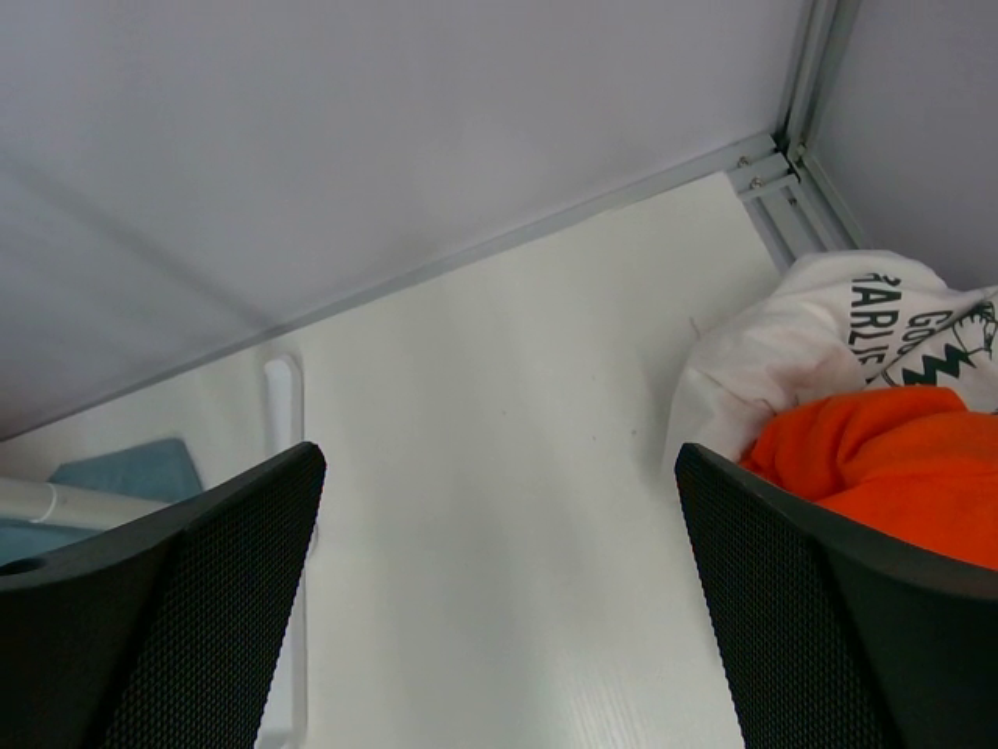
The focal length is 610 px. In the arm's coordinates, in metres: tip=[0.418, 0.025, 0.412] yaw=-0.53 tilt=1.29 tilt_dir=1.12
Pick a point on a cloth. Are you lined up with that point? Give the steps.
Cloth: pixel (853, 320)
Where the gripper would land, going straight down: (628, 576)
Gap right in the image ≈ 0.179 m
Gap up in the image ≈ 0.161 m
Image right, in the arm's axes = (cos(yaw), sin(yaw)) = (cos(-0.53), sin(-0.53)) = (0.863, -0.506)
Image up, in the arm's axes = (-sin(yaw), cos(yaw)) = (0.506, 0.863)
Move = gap right × image right + gap up × image up = 0.179 × (0.863, -0.506) + 0.161 × (0.506, 0.863) = (0.236, 0.048) m
Goal = tip + move = (0.418, 0.025) + (0.236, 0.048) = (0.654, 0.073) m
Distance to move = √(0.236² + 0.048²) = 0.241 m
Lined up (within 0.02 m)? 0.241 ≥ 0.02, so no
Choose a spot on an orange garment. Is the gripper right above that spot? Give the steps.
Orange garment: pixel (895, 459)
Where the gripper would land, going straight down: (628, 576)
Gap right in the image ≈ 0.161 m
Gap up in the image ≈ 0.043 m
Image right, in the arm's axes = (cos(yaw), sin(yaw)) = (cos(-0.53), sin(-0.53)) = (0.863, -0.506)
Image up, in the arm's axes = (-sin(yaw), cos(yaw)) = (0.506, 0.863)
Move = gap right × image right + gap up × image up = 0.161 × (0.863, -0.506) + 0.043 × (0.506, 0.863) = (0.161, -0.044) m
Goal = tip + move = (0.418, 0.025) + (0.161, -0.044) = (0.579, -0.019) m
Distance to move = √(0.161² + (-0.044)²) = 0.167 m
Lined up (within 0.02 m)? 0.167 ≥ 0.02, so no
